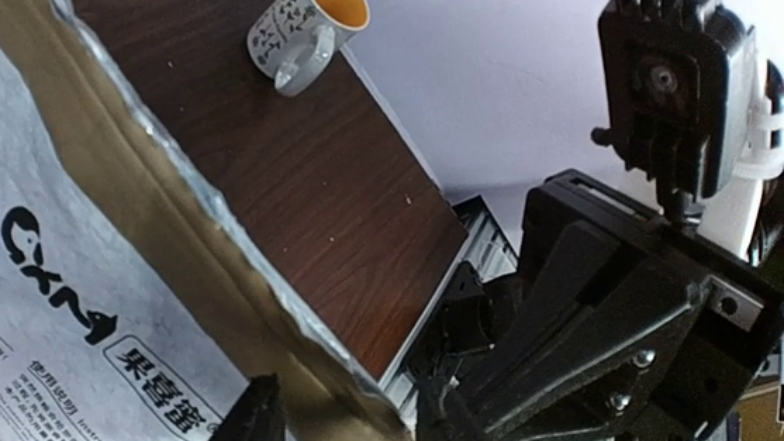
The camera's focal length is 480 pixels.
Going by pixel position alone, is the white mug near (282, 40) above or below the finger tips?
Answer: above
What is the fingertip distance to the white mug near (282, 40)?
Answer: roughly 43.2 centimeters
